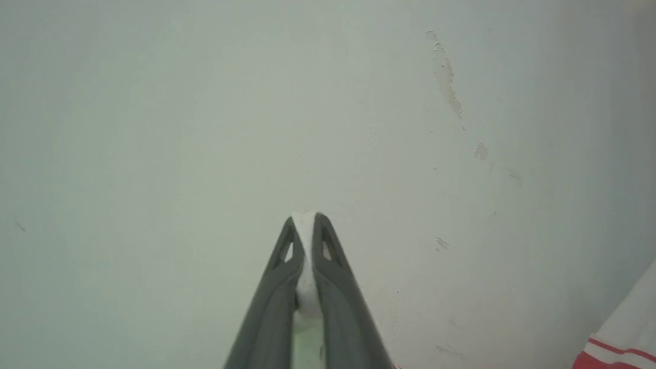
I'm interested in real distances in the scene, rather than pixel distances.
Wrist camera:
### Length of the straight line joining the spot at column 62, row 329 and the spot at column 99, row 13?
23.7 cm

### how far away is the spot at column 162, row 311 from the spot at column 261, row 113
17.6 cm

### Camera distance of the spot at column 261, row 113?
26.7 cm

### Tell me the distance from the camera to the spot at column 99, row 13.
22.1 cm

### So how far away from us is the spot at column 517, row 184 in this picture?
27.7 cm

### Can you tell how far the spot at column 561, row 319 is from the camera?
27.1 cm

